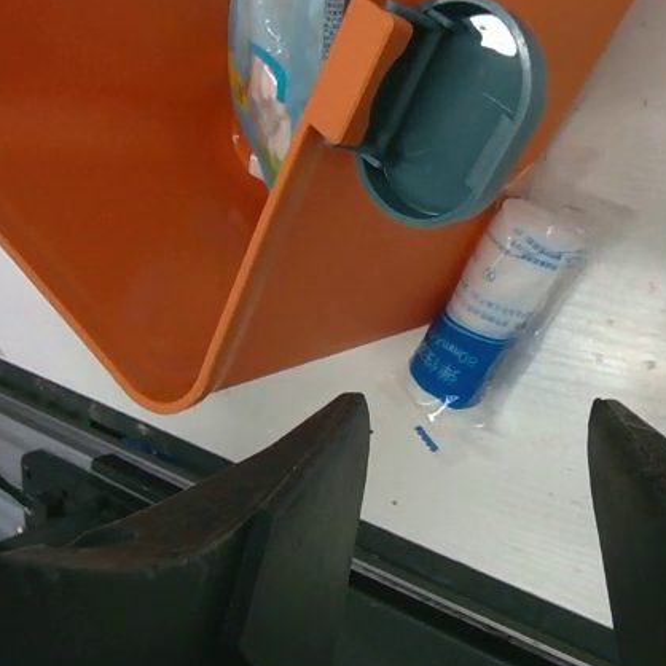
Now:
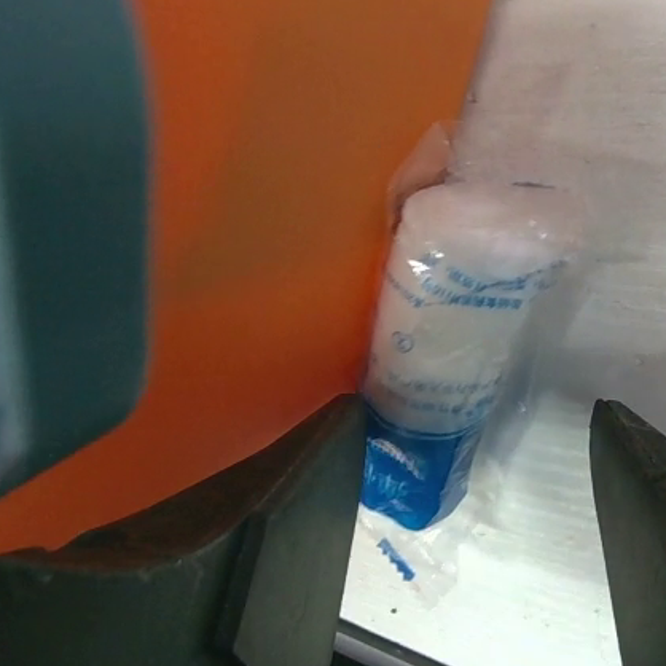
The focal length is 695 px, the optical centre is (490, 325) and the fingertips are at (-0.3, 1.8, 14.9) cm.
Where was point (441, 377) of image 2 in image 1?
[502, 301]
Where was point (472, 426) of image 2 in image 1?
[511, 339]
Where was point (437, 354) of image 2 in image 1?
[504, 286]
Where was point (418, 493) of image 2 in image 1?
[464, 380]
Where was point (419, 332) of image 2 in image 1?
[500, 270]
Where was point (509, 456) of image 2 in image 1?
[519, 376]
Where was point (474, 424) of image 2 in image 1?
[512, 338]
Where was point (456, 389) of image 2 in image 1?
[508, 311]
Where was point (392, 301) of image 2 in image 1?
[488, 249]
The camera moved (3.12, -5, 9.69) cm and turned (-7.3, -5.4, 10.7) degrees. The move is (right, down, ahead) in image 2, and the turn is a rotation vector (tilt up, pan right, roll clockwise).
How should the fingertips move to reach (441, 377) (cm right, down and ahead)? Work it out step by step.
Match in image 1: (502, 301)
Lens distortion: small
Without the rotation = (502, 301) rotated by (7.3, 5.4, -10.7) degrees = (555, 203)
Parallax in y = 203 - 377 = -174 px
Pixels from centre = 203 - 325 = -122 px
Depth = (focal length * move down - pixels from centre * move ahead) / parallax = (695 * (-5) - (-122) * 9.69) / (-174) = (-3475 - (-1182.18)) / (-174) = -2292.82 / (-174) = 13.2 cm
Right of the camera = (x - centre x) * depth / focal length = (441 - 490) * 13.2 / 695 = -0.9 cm
Down from the camera = (y - centre y) * depth / focal length = (377 - 325) * 13.2 / 695 = 1.0 cm
From the fingertips = (right, down, depth) - fingertips = (-0.9, 1.0, 13.2) - (-0.3, 1.8, 14.9) = (-0.6, -0.8, -1.7) cm
If I closed now, would that point be between the fingertips? no
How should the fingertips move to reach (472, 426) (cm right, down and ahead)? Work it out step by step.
Match in image 1: (511, 339)
Lens distortion: small
Without the rotation = (511, 339) rotated by (7.3, 5.4, -10.7) degrees = (571, 240)
Parallax in y = 240 - 426 = -186 px
Pixels from centre = 240 - 325 = -85 px
Depth = (focal length * move down - pixels from centre * move ahead) / parallax = (695 * (-5) - (-85) * 9.69) / (-186) = (-3475 - (-823.65)) / (-186) = -2651.35 / (-186) = 14.3 cm
Right of the camera = (x - centre x) * depth / focal length = (472 - 490) * 14.3 / 695 = -0.4 cm
Down from the camera = (y - centre y) * depth / focal length = (426 - 325) * 14.3 / 695 = 2.1 cm
From the fingertips = (right, down, depth) - fingertips = (-0.4, 2.1, 14.3) - (-0.3, 1.8, 14.9) = (-0.1, 0.3, -0.6) cm
If I closed now, would that point be between the fingertips? yes
